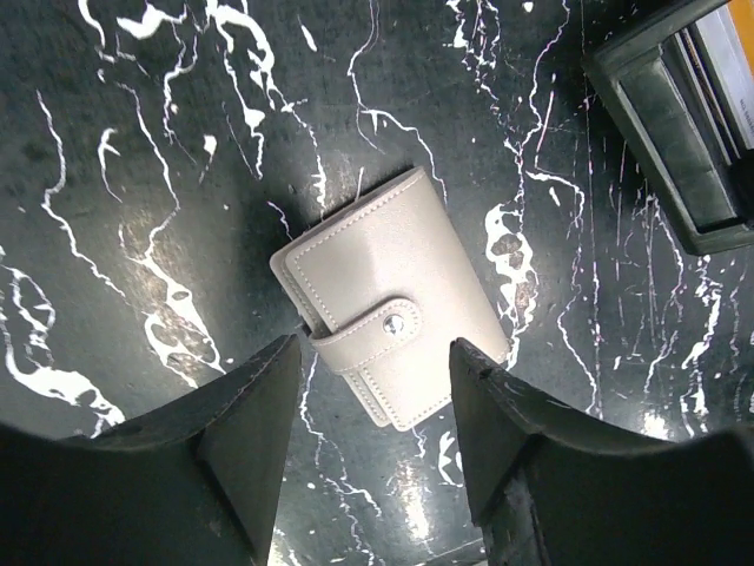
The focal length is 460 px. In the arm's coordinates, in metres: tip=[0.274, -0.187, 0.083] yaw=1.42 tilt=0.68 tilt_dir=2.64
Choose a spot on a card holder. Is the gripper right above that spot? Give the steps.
Card holder: pixel (381, 282)
Spot straight below the gripper: (340, 303)
Offset right in the image ≈ 0.018 m
Offset up in the image ≈ 0.009 m
Image right, in the arm's axes = (cos(yaw), sin(yaw)) = (cos(1.42), sin(1.42)) = (0.150, 0.989)
Image up, in the arm's axes = (-sin(yaw), cos(yaw)) = (-0.989, 0.150)
Move = offset right × image right + offset up × image up = 0.018 × (0.150, 0.989) + 0.009 × (-0.989, 0.150) = (-0.006, 0.019) m
Goal = tip + move = (0.274, -0.187) + (-0.006, 0.019) = (0.268, -0.168) m
Length of the move = √((-0.006)² + 0.019²) = 0.01992 m
Lined up (within 0.02 m)? 0.01992 < 0.02, so yes
